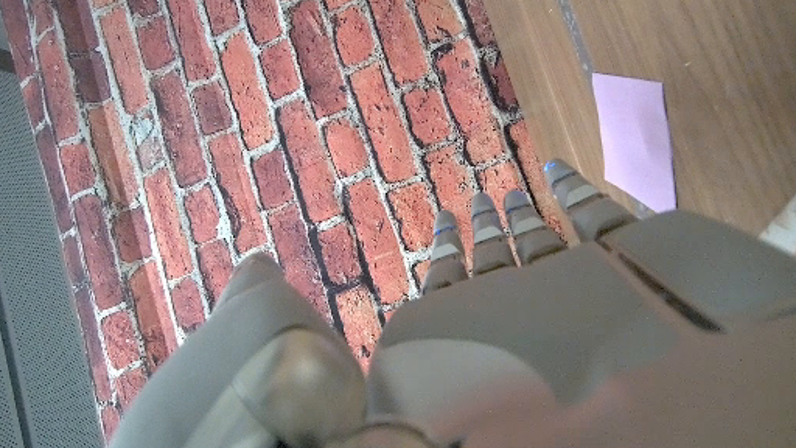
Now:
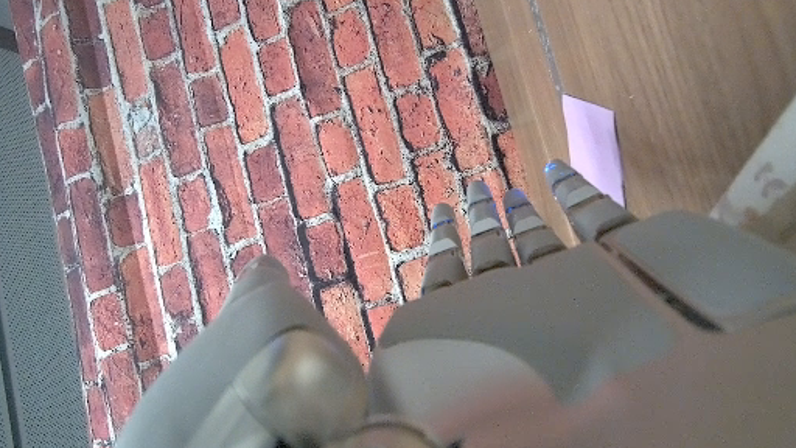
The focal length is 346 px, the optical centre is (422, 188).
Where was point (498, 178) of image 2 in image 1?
[512, 170]
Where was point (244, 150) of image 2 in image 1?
[251, 156]
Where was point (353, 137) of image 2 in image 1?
[361, 137]
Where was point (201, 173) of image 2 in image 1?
[207, 182]
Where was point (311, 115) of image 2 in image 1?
[317, 117]
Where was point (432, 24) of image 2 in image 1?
[437, 16]
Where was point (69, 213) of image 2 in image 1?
[74, 231]
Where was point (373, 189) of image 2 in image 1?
[385, 188]
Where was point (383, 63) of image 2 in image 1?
[388, 58]
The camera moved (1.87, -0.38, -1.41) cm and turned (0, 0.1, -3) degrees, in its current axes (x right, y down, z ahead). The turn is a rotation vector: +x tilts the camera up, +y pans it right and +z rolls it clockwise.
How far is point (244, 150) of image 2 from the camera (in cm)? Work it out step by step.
Same point in image 1: (251, 156)
Lens distortion: small
Corrected for the turn = (251, 156) rotated by (0, -0.1, 3) degrees = (252, 147)
Parallax in x = 252 − 244 = 8 px, too small to triangulate
Depth ≈ 58.8 cm
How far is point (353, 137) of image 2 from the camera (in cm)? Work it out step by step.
Same point in image 1: (361, 137)
Lens distortion: small
Corrected for the turn = (361, 137) rotated by (0, -0.1, 3) degrees = (363, 134)
Parallax in x = 363 − 353 = 10 px
Pixels from centre = 363 − 422 = -59 px
Depth = (focal length × move right − pixels from centre × move ahead) ÷ parallax = (346 × 1.87 − (-59) × (-1.41)) ÷ 10 = (647.02 − 83.19) ÷ 10 = 563.83 ÷ 10 = 56.4 cm
